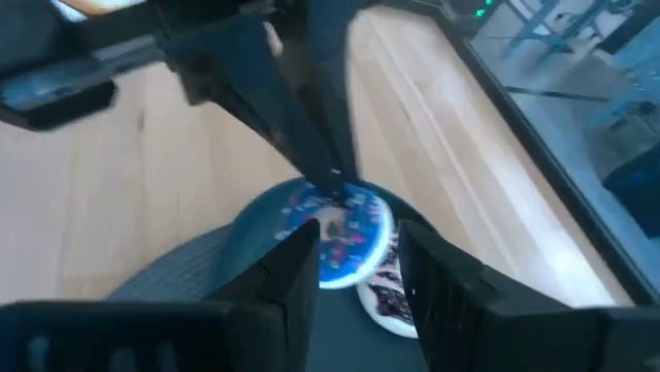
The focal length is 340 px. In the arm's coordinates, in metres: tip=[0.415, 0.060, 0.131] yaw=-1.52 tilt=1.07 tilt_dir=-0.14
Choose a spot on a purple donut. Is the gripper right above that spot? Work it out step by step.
Purple donut: at (335, 233)
Where the gripper would land: (341, 265)
Offset right in the picture ≈ -0.002 m
Offset up in the picture ≈ 0.013 m
Picture right, in the arm's axes = (cos(yaw), sin(yaw)) = (cos(-1.52), sin(-1.52)) = (0.051, -0.999)
Picture up, in the arm's axes = (-sin(yaw), cos(yaw)) = (0.999, 0.051)
Move = offset right * picture right + offset up * picture up = -0.002 * (0.051, -0.999) + 0.013 * (0.999, 0.051) = (0.013, 0.003) m
Goal = tip + move = (0.415, 0.060) + (0.013, 0.003) = (0.428, 0.063) m
Distance to move = sqrt(0.013^2 + 0.003^2) = 0.013 m
Lined up (within 0.02 m)? 0.013 < 0.02, so yes
